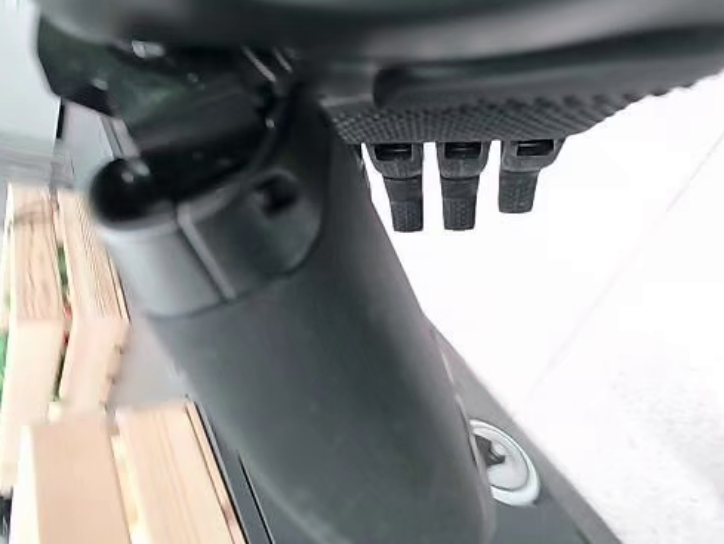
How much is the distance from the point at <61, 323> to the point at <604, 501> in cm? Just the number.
77.5

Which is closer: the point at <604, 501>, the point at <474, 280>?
point at <604, 501>

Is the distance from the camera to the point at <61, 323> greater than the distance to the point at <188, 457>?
yep

